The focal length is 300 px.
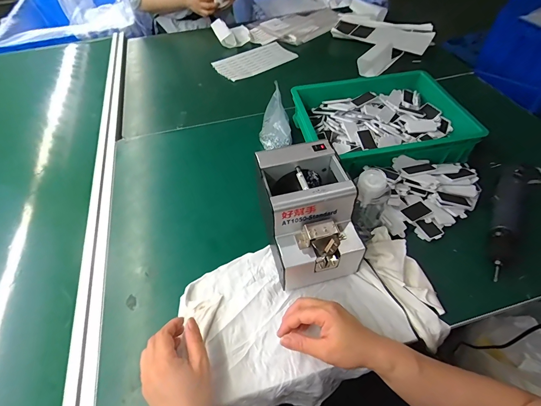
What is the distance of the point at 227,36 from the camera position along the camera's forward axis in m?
1.00

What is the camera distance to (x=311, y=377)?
41.4 centimetres

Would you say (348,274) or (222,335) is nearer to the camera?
(222,335)

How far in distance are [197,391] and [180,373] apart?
0.03 m

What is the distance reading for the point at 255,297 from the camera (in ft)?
1.55

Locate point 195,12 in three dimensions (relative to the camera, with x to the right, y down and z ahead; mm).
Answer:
(-280, -707, 1116)

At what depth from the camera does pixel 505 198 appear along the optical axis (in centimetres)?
55.3

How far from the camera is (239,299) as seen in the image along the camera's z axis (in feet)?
1.55

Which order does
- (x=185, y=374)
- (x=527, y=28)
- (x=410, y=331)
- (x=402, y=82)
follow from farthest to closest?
(x=527, y=28)
(x=402, y=82)
(x=410, y=331)
(x=185, y=374)

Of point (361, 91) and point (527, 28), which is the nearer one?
point (361, 91)

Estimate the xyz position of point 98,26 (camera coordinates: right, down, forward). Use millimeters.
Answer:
(-660, -675, 1153)

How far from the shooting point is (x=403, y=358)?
1.253ft

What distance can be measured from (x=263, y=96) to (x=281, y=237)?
0.60m

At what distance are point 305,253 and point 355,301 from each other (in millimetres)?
119

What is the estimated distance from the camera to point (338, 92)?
2.381 feet

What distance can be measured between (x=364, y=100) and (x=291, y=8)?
1165 millimetres

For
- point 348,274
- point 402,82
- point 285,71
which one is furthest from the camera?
point 285,71

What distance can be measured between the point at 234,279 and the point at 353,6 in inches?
44.44

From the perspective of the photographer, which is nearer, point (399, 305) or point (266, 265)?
point (399, 305)

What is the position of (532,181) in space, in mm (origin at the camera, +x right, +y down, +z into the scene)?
(513, -42, 589)

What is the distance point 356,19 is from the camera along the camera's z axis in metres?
1.05

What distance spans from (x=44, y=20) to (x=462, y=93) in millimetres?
1899

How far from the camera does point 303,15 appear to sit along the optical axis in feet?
3.73
